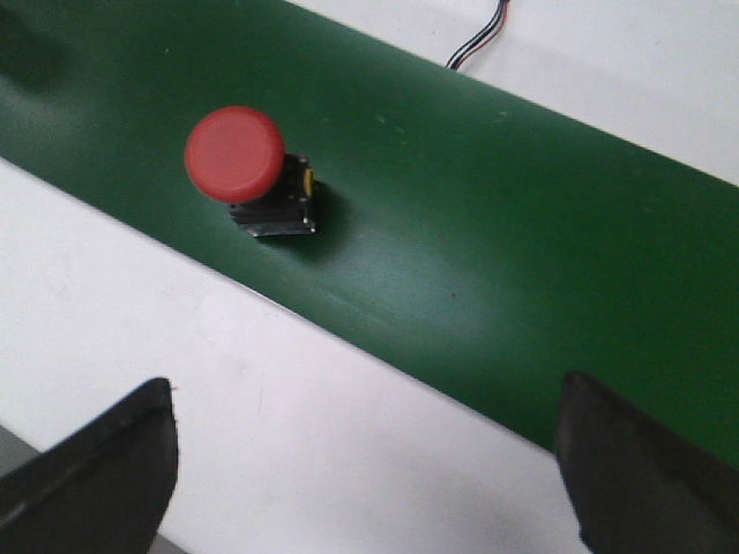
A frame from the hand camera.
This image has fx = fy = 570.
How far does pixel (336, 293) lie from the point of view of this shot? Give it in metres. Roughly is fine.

0.27 metres

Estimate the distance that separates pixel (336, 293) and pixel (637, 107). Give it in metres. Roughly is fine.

0.22 metres

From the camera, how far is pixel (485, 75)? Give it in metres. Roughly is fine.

0.36 metres

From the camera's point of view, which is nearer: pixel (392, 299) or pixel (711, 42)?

pixel (392, 299)

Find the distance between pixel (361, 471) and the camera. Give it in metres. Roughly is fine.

0.32 metres

